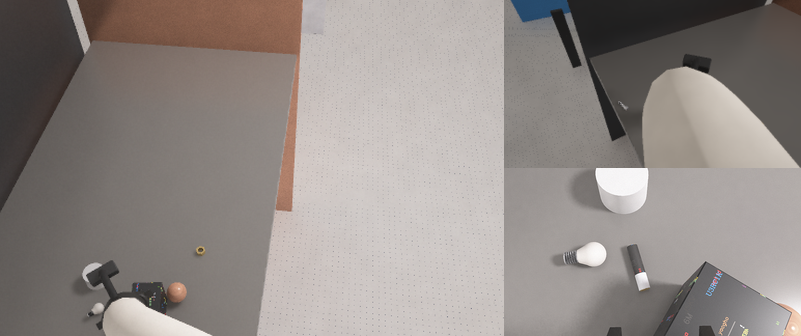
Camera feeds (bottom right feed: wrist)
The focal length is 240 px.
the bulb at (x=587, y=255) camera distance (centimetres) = 21.3
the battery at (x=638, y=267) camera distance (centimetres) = 22.3
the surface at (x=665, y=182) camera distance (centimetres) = 26.8
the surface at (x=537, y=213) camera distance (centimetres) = 24.5
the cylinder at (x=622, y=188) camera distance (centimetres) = 22.1
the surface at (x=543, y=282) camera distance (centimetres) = 22.3
